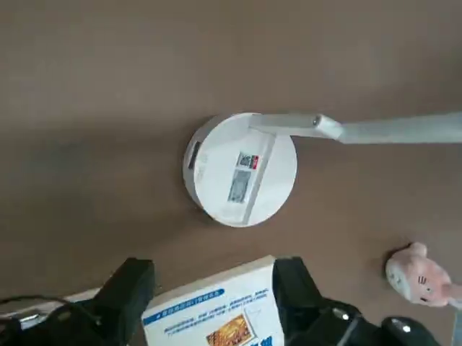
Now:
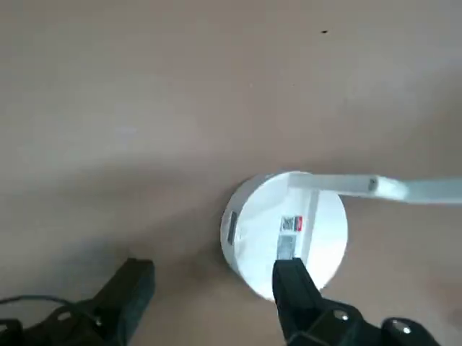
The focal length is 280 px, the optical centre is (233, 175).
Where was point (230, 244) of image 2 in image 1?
[191, 169]
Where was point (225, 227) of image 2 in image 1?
[188, 154]
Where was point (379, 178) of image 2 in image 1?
[322, 117]
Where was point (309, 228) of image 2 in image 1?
[263, 166]
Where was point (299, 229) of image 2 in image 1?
[254, 167]
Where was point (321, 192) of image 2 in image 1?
[277, 136]
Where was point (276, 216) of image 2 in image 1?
[234, 151]
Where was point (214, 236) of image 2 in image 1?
[176, 165]
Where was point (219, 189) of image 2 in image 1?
[186, 122]
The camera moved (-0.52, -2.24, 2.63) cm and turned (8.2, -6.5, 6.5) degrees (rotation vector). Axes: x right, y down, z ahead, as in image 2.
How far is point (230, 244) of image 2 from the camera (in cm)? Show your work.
Match in image 1: (191, 169)
Lens distortion: small
Corrected for the turn = (191, 169) rotated by (-8.2, 6.5, -6.5) degrees = (225, 212)
Parallax in y = 212 − 244 = -32 px
Pixels from centre = 212 − 175 = 37 px
Depth = (focal length × move down − pixels from centre × move ahead) ÷ parallax = (280 × (-2.24) − 37 × 2.63) ÷ (-32) = (-627.2 − 97.31) ÷ (-32) = -724.51 ÷ (-32) = 22.6 cm
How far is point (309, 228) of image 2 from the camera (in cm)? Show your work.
Match in image 1: (263, 166)
Lens distortion: small
Corrected for the turn = (263, 166) rotated by (-8.2, 6.5, -6.5) degrees = (297, 201)
Parallax in y = 201 − 228 = -27 px
Pixels from centre = 201 − 175 = 26 px
Depth = (focal length × move down − pixels from centre × move ahead) ÷ parallax = (280 × (-2.24) − 26 × 2.63) ÷ (-27) = (-627.2 − 68.38) ÷ (-27) = -695.58 ÷ (-27) = 25.8 cm
